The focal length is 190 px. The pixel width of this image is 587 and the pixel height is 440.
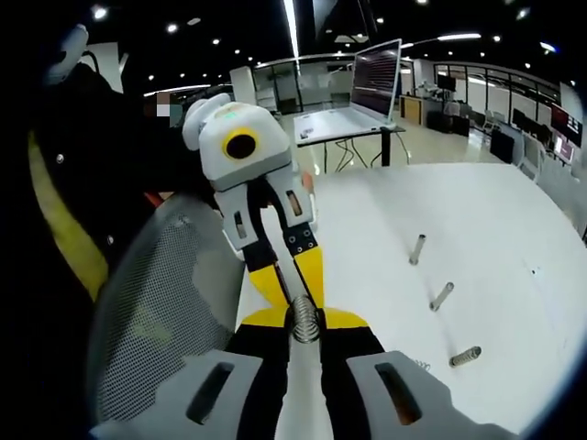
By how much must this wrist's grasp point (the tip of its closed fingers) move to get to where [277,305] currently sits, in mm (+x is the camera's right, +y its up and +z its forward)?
(-21, 4, 3)

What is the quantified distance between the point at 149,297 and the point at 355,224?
372 millimetres

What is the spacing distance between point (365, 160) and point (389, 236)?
89.54 inches

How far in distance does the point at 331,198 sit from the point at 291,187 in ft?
1.009

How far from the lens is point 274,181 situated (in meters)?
0.168

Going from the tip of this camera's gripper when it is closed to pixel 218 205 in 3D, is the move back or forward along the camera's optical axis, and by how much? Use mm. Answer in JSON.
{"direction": "forward", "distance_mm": 37}

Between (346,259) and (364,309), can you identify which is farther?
(346,259)

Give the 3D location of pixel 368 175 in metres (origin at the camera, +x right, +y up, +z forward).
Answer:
(0.190, 0.138, 0.523)

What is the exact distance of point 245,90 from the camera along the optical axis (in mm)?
4732

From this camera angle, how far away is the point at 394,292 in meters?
0.247

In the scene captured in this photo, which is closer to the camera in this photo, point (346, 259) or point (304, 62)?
point (346, 259)

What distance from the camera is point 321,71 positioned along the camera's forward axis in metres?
4.289

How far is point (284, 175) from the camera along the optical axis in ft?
0.555

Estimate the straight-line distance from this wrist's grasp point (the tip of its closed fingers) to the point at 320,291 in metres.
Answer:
0.018

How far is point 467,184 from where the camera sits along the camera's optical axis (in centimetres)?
42.0

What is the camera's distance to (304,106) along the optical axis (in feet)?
16.563

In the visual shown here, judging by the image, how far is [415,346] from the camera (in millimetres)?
179

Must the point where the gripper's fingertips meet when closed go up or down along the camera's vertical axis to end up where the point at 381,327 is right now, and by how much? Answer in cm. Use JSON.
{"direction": "down", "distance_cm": 7.4}

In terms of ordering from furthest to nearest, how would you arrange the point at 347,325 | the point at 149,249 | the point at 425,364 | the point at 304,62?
the point at 304,62, the point at 149,249, the point at 425,364, the point at 347,325

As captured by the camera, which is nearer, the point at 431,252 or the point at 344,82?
the point at 431,252

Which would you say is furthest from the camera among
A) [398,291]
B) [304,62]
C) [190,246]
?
[304,62]

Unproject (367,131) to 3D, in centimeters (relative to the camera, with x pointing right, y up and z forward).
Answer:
(16.0, 22.6, 41.9)

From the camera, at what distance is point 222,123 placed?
11.6cm

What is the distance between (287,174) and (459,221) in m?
0.389

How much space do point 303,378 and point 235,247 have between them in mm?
178

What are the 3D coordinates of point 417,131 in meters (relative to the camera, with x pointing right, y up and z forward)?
(2.542, 2.028, 3.364)

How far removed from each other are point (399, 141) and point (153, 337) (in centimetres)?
372.1
